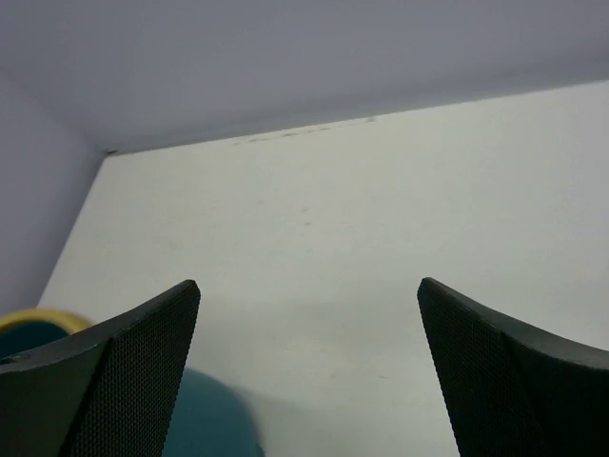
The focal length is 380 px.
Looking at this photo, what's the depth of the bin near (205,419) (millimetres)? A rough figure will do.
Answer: About 480 millimeters.
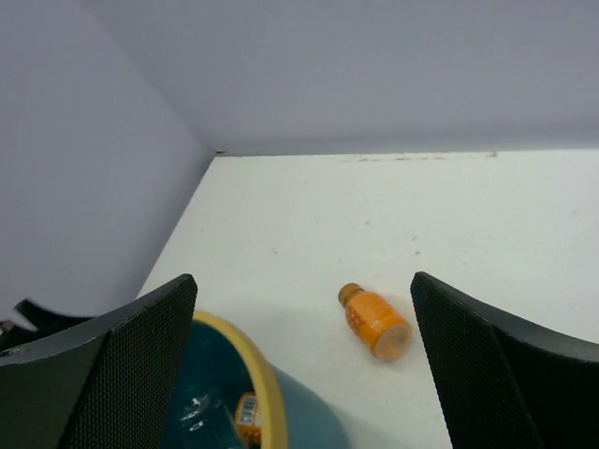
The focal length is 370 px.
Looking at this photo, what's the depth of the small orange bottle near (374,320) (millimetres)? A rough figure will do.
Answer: About 472 millimeters.
